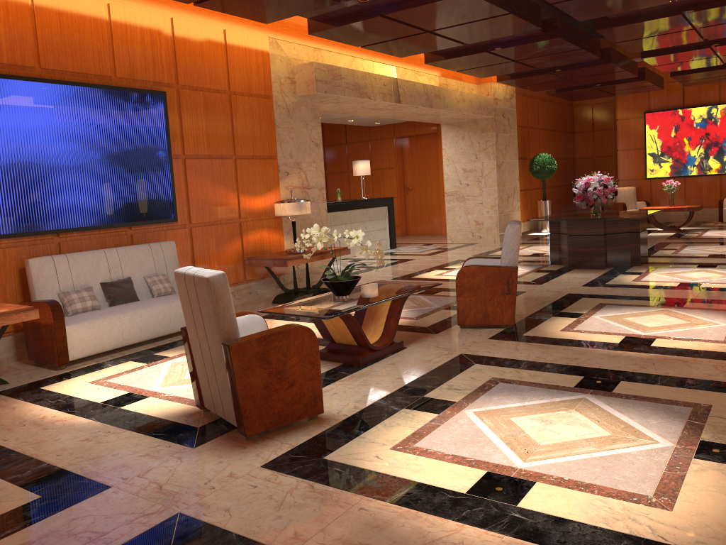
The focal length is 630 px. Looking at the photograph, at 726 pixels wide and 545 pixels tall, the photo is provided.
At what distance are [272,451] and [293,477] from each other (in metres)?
0.36

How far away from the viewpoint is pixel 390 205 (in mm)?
13762

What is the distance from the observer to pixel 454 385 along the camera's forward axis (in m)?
4.25

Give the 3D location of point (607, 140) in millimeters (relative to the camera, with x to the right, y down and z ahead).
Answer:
(7394, -3233, 18963)

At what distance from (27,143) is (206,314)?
11.1 ft

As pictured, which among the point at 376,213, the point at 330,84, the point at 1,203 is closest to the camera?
the point at 1,203

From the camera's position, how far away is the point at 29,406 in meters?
4.41

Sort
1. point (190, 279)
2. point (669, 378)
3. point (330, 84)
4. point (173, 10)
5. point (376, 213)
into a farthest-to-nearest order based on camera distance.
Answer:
1. point (376, 213)
2. point (330, 84)
3. point (173, 10)
4. point (669, 378)
5. point (190, 279)

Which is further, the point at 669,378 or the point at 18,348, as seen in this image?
the point at 18,348

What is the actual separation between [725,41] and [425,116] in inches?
207

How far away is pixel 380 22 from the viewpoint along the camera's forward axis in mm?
7335

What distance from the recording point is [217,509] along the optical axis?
2.77m

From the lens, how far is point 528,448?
3192mm

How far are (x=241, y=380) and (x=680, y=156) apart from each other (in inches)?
609

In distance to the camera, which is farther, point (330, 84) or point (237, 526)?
point (330, 84)

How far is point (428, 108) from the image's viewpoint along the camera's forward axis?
11360 mm

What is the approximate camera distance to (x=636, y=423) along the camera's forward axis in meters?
3.42

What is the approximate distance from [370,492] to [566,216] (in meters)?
7.69

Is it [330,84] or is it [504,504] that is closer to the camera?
[504,504]

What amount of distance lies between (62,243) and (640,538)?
5.54 meters

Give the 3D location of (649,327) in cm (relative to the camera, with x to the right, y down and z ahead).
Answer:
(250, 70, 548)

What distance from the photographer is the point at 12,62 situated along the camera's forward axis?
224 inches

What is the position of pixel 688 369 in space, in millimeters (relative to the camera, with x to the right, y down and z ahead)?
(2217, 830, 4275)
